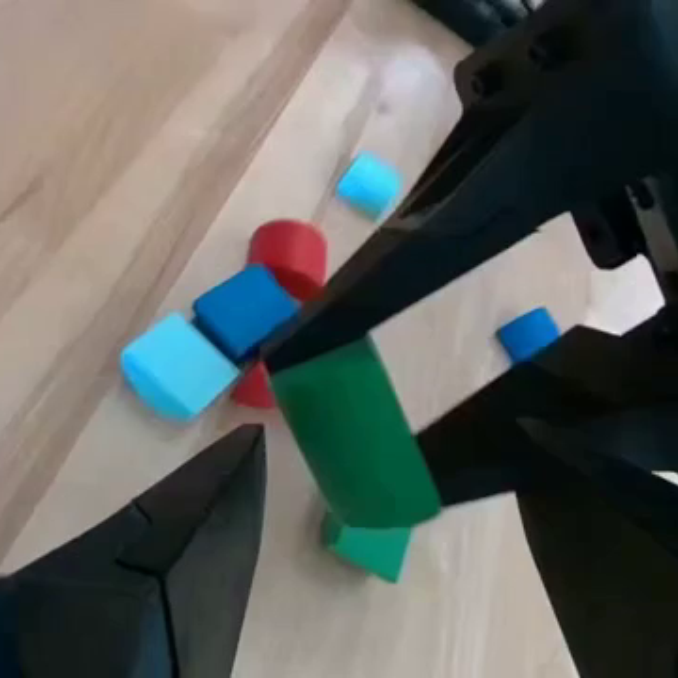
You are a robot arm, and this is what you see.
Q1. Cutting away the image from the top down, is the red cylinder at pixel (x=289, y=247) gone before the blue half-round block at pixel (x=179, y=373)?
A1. yes

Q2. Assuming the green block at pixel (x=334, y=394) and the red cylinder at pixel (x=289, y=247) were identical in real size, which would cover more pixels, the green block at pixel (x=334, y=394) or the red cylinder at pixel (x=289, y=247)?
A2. the green block

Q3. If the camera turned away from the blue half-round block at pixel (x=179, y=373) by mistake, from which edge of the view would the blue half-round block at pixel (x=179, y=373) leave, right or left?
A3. left

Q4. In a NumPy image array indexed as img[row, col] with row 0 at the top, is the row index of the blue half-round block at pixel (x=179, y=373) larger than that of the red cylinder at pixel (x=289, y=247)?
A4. yes

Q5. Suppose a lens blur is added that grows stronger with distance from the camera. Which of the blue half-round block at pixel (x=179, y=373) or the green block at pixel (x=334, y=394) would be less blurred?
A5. the green block

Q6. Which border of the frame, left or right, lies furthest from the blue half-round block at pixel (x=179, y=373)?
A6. right

